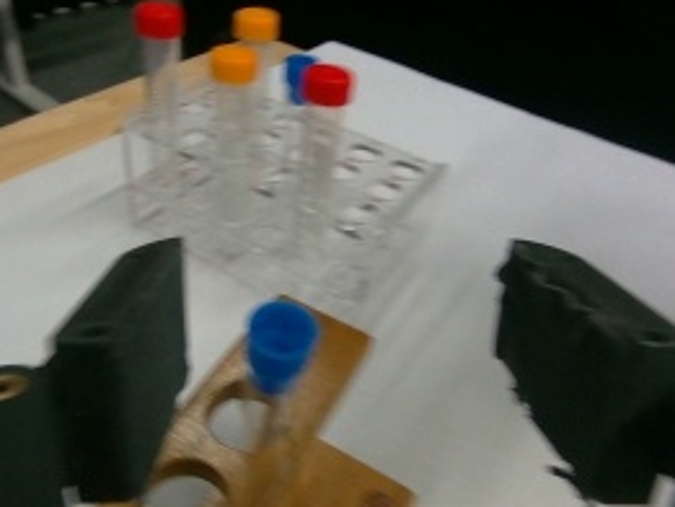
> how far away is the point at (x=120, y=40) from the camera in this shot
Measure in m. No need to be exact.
roughly 2.02 m
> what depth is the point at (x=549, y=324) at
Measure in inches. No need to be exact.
roughly 3 in
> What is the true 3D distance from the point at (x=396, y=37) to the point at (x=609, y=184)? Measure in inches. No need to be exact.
roughly 30 in
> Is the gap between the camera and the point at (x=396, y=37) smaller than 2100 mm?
yes
